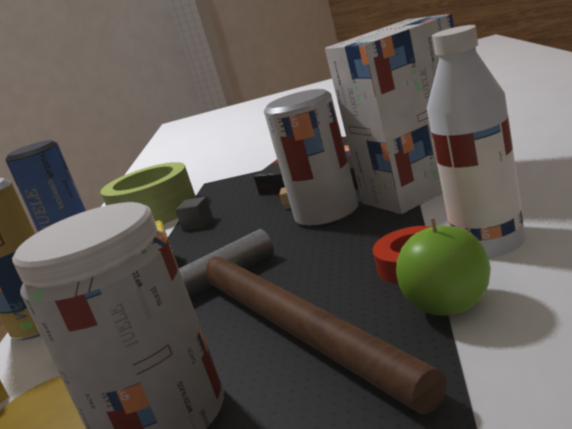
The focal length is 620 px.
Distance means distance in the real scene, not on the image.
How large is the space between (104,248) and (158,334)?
5.5cm

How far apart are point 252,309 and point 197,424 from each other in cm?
12.7

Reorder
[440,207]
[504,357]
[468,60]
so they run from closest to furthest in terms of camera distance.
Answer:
[504,357], [468,60], [440,207]

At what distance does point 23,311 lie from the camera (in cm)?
53.8

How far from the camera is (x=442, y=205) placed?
0.57 m

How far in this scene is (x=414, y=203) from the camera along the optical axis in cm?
58.4

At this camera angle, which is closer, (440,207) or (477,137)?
(477,137)

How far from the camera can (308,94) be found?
1.925 feet

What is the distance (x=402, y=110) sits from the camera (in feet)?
1.83

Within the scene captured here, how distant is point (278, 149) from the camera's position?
0.59 metres

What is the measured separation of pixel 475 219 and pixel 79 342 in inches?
11.16

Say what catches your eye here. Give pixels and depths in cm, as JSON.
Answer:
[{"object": "jar", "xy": [119, 321], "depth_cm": 32.0}, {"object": "bottle", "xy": [474, 145], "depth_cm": 43.0}]

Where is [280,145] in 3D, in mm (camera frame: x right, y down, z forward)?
(-5, -64, 582)

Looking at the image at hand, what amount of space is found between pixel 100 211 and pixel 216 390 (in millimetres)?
125

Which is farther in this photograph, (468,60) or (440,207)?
(440,207)

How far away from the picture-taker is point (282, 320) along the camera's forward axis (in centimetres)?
42.7

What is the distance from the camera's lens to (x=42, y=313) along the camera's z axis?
321 mm

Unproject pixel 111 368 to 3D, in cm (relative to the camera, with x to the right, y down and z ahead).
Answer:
(-8.9, 8.0, 32.6)
